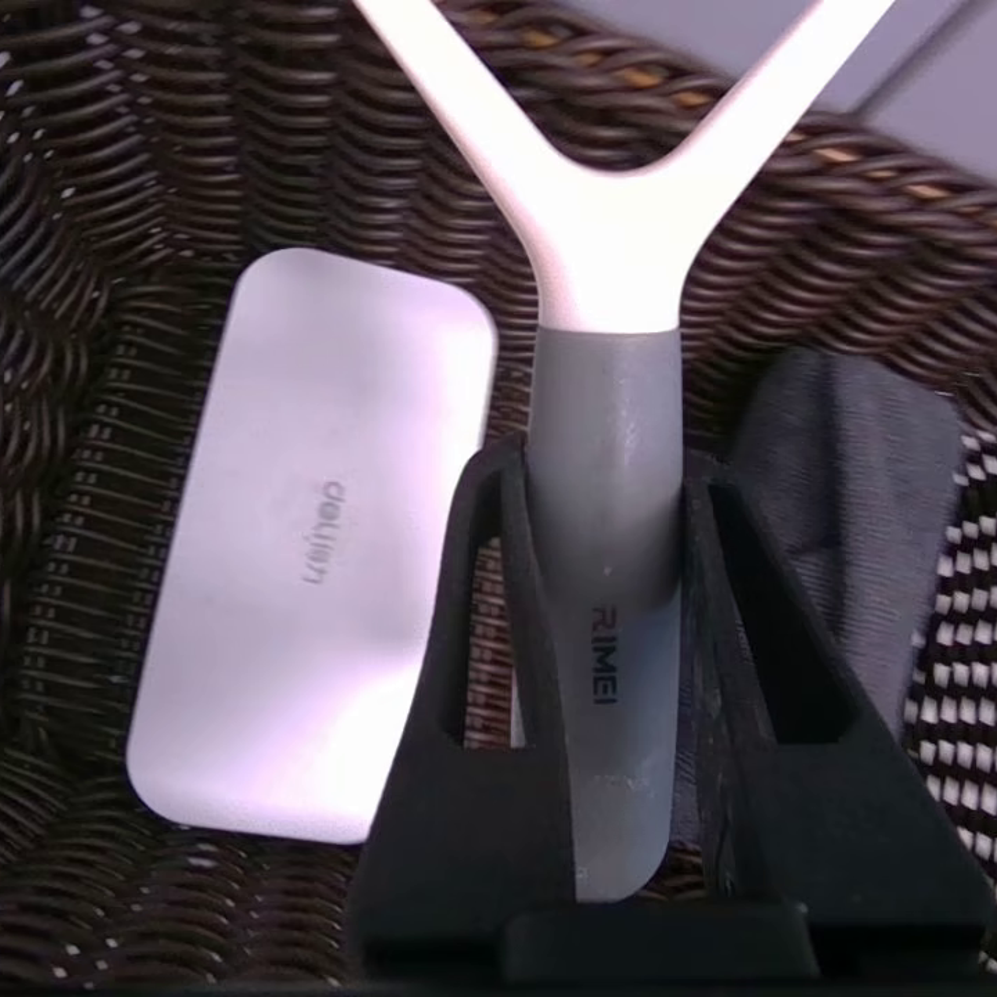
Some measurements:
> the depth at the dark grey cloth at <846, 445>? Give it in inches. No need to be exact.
8
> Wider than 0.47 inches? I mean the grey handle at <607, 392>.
Yes.
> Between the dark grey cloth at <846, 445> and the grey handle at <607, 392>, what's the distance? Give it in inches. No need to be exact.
3
